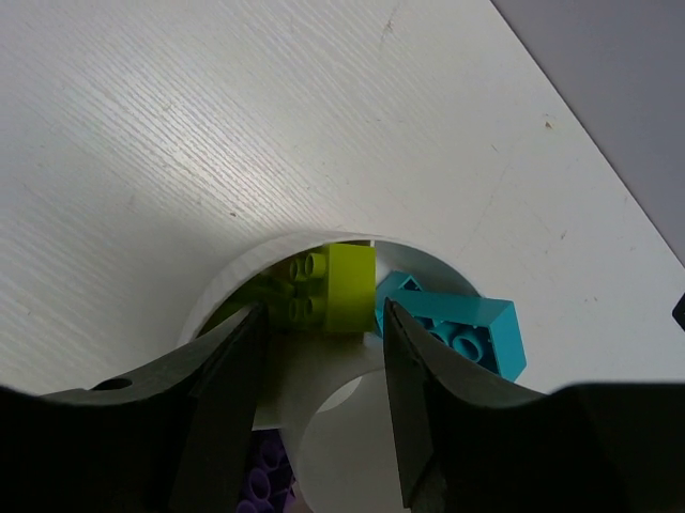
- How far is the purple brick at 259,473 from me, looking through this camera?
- approx. 16.6 cm
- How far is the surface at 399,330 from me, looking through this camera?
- approx. 11.5 cm
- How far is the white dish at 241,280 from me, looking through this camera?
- approx. 15.1 cm
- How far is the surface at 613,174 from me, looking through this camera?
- approx. 31.9 cm
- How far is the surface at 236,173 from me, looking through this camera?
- approx. 23.2 cm
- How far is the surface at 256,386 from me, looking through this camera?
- approx. 12.9 cm
